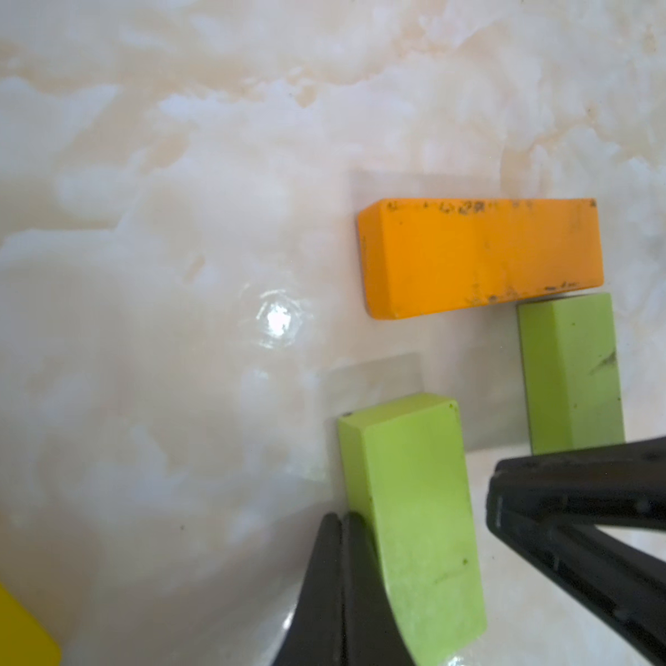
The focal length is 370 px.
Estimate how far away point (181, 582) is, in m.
0.083
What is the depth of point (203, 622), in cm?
8.4
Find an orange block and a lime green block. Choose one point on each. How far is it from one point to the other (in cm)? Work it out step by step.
Orange block: at (480, 256), depth ≈ 10.3 cm
Lime green block: at (569, 376), depth ≈ 11.7 cm
Gap in the image plane ≈ 4.6 cm
Depth gap = 11.7 - 10.3 = 1.4 cm
Total distance = sqrt(gap in the image plane^2 + depth gap^2) = sqrt(4.6^2 + 1.4^2) = 4.8 cm
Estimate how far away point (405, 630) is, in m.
0.084
